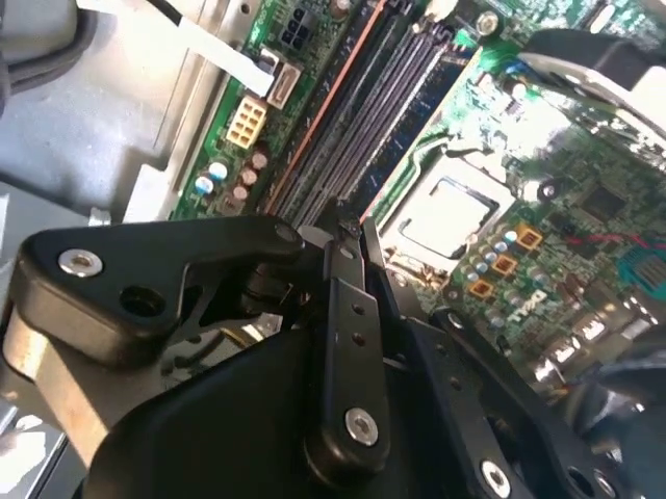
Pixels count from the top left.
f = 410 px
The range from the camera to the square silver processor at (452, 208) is 0.20 meters.
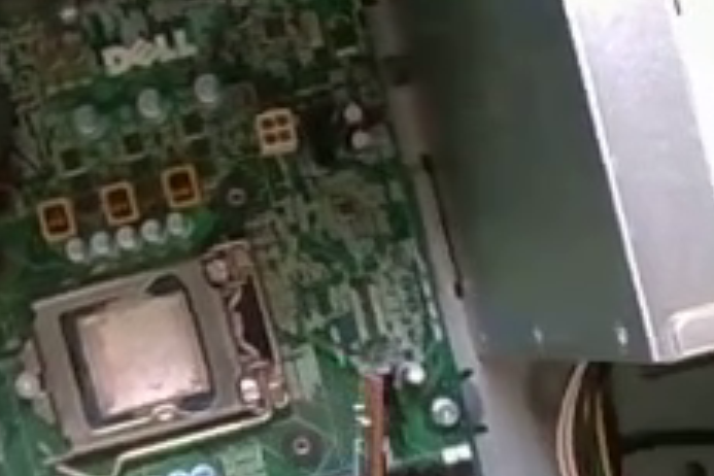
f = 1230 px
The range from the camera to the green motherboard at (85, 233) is 0.36 meters.
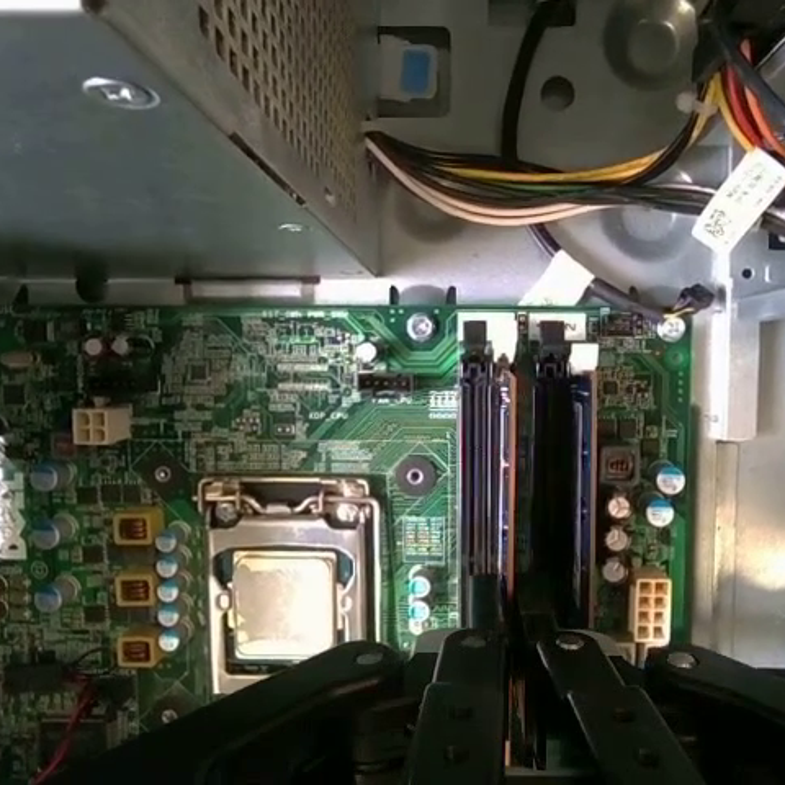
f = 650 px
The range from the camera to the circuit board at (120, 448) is 0.19 meters.
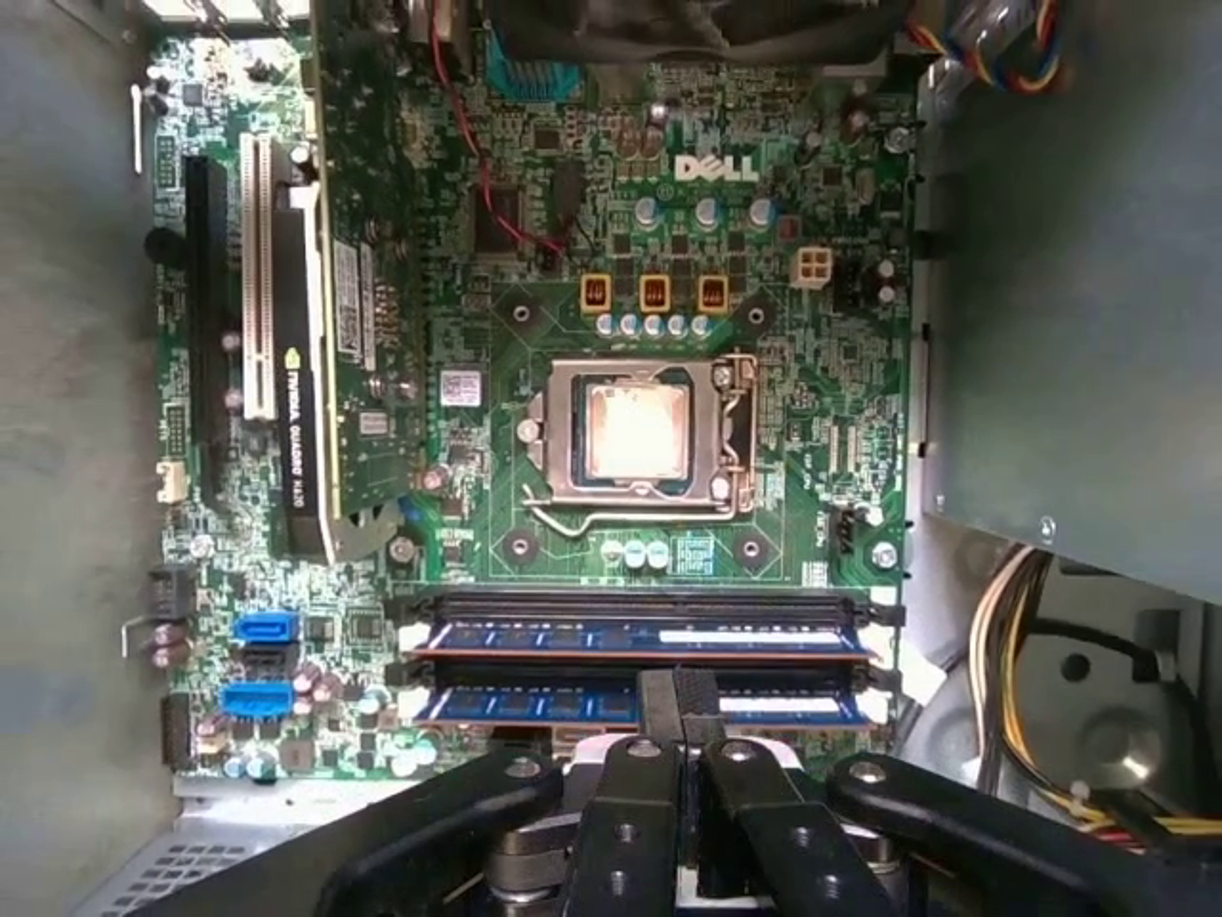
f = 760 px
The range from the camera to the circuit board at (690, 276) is 0.24 meters.
